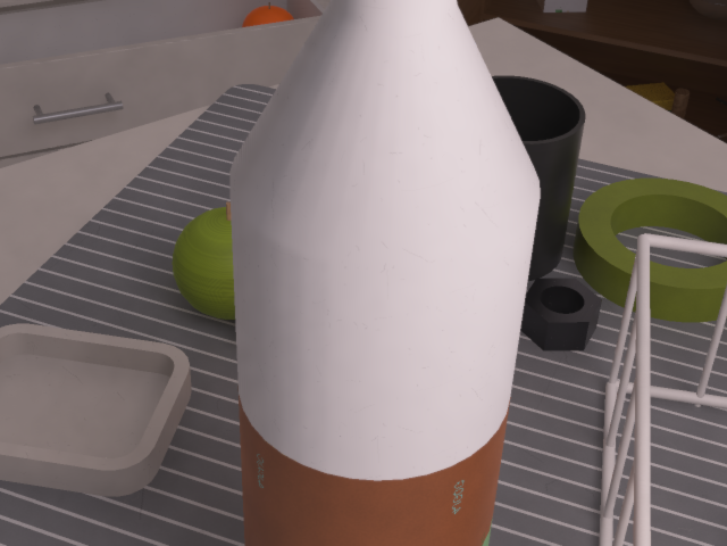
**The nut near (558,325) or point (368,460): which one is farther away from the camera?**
The nut near (558,325).

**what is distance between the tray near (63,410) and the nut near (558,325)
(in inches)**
~10 inches.

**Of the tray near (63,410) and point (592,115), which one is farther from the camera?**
Point (592,115).

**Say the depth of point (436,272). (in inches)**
~12 inches.

